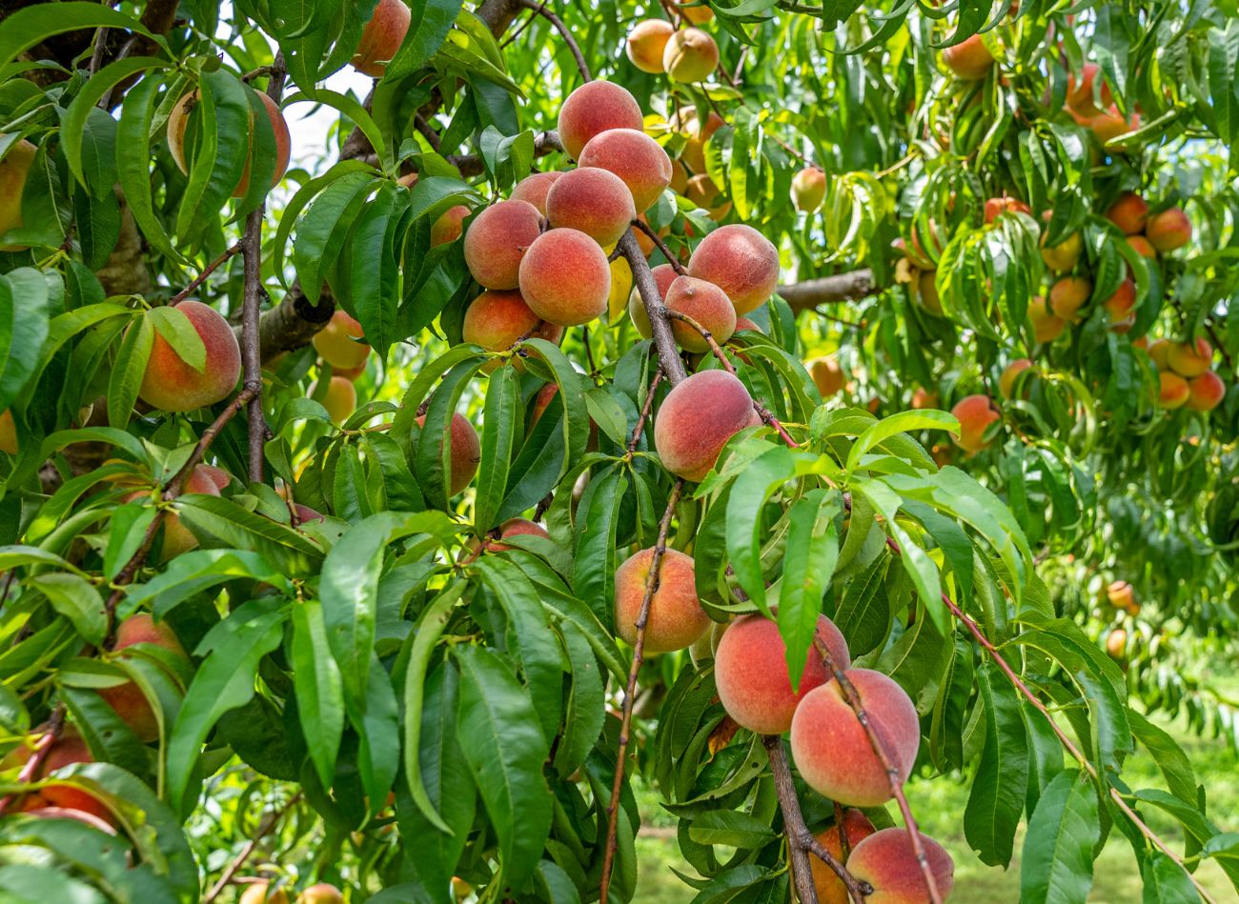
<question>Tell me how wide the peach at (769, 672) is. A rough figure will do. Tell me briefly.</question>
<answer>I'd put it at 77 millimetres.</answer>
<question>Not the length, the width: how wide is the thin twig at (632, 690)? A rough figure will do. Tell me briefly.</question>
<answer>About 6 millimetres.</answer>
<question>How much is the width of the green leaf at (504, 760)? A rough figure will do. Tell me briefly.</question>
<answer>40 millimetres or so.</answer>
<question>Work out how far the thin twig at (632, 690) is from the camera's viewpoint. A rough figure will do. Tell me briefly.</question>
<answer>Approximately 819 millimetres.</answer>
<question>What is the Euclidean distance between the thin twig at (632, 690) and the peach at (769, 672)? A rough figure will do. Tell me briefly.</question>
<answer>~79 millimetres</answer>
